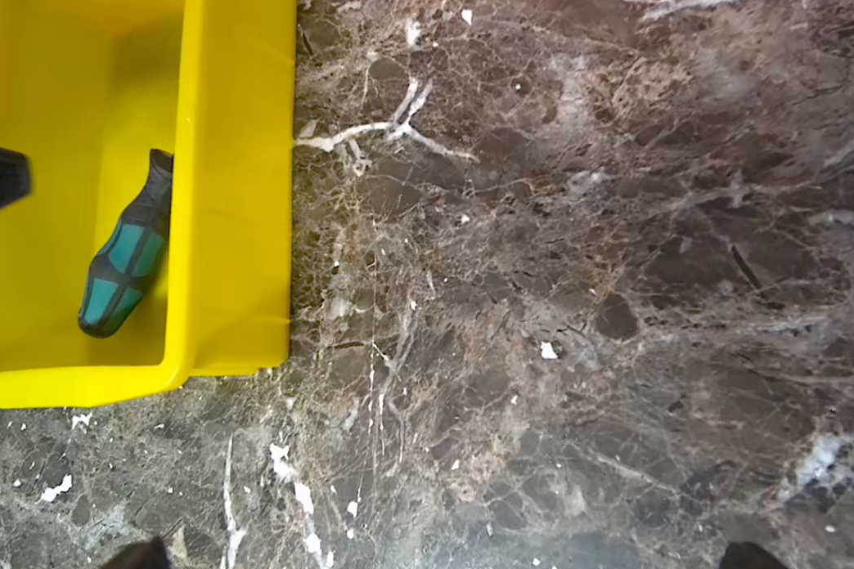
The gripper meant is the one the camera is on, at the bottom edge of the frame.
The bin @ (235, 175) sits 0.202 metres from the gripper's fingertips.
To be level with the green handle @ (130, 251), the gripper must still advance 0.201 metres.
The side offset from the fingertips to the green handle @ (130, 251) works out to 0.167 metres left.
